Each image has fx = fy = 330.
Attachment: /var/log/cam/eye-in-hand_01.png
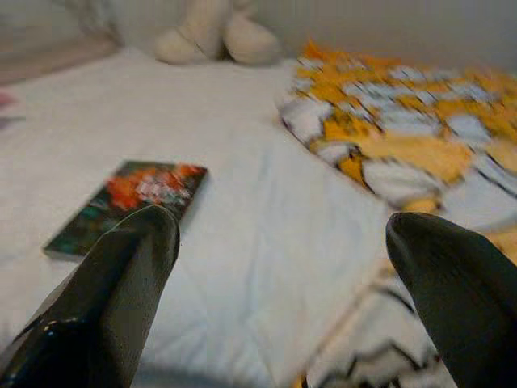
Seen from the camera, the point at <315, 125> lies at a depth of 23.8 inches.
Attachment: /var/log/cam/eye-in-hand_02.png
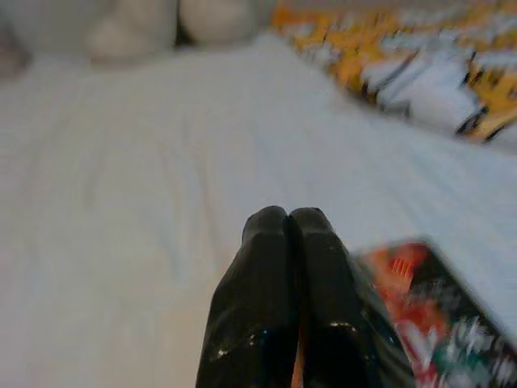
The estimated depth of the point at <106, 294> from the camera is 9.8 inches.
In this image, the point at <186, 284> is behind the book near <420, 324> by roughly 2.1 inches.
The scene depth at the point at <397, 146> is 15.2 inches.
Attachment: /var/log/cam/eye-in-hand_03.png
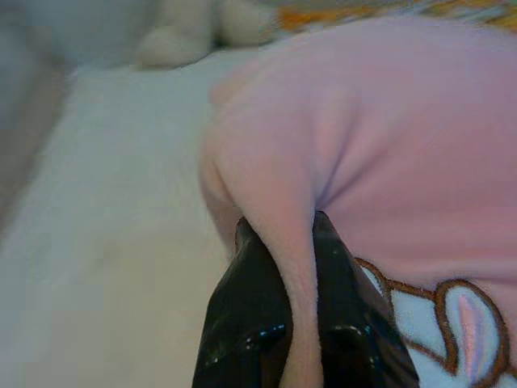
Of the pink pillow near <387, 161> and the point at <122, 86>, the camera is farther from the point at <122, 86>.
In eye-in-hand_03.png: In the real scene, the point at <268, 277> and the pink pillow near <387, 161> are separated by 2.9 inches, point to point.
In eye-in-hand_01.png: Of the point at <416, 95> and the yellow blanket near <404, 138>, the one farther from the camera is the point at <416, 95>.
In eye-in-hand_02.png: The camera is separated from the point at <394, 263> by 9.1 inches.
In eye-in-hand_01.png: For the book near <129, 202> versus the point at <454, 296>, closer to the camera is the point at <454, 296>.
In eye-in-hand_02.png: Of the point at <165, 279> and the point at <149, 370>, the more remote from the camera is the point at <165, 279>.
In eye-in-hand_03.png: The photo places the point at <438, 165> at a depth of 4.3 inches.
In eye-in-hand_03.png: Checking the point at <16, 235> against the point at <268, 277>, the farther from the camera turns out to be the point at <16, 235>.
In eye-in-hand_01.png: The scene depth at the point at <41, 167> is 20.8 inches.
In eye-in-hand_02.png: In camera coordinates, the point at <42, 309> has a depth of 9.6 inches.
